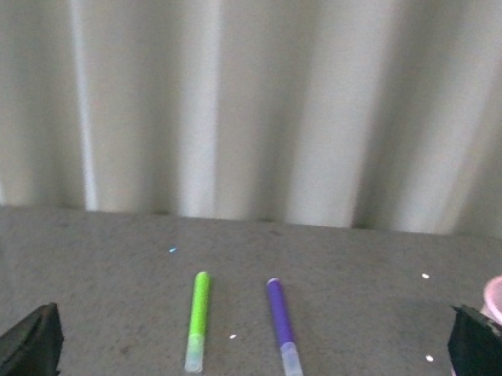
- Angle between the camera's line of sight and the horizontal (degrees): 26 deg
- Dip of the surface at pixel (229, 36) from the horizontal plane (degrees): 87 deg
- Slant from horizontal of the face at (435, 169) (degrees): 84 deg
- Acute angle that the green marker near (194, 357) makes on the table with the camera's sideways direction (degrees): 89 deg
